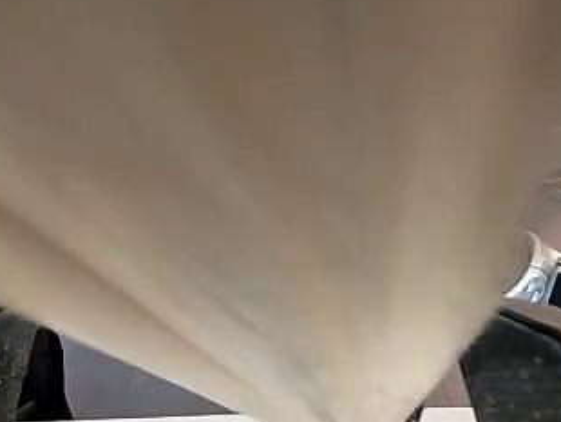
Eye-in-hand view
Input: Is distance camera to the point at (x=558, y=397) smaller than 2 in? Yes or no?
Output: No
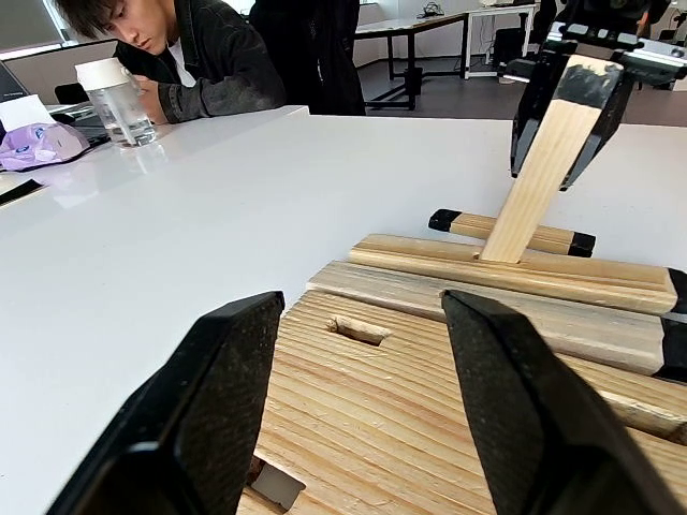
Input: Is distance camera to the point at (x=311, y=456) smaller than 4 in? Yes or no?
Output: No
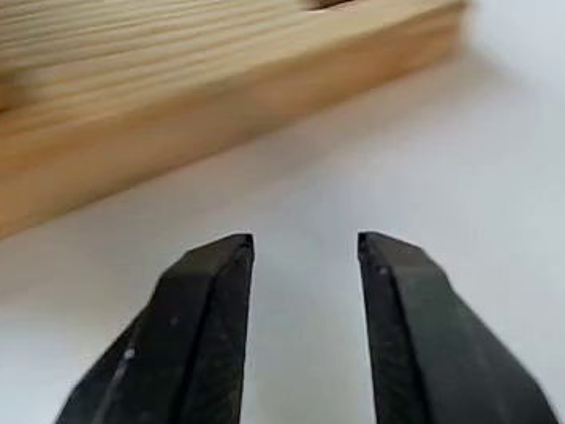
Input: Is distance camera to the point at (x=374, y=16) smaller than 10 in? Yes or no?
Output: Yes
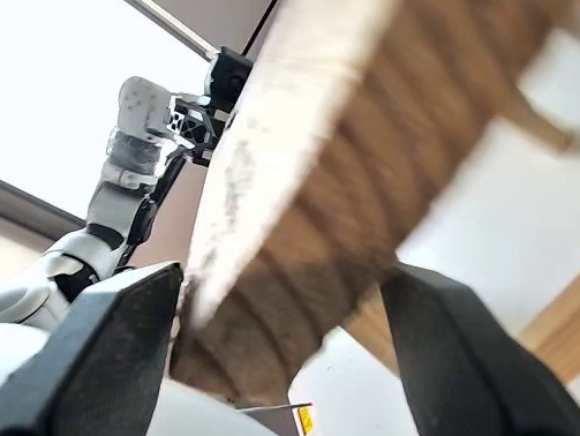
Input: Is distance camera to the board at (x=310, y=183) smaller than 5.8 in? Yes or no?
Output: Yes
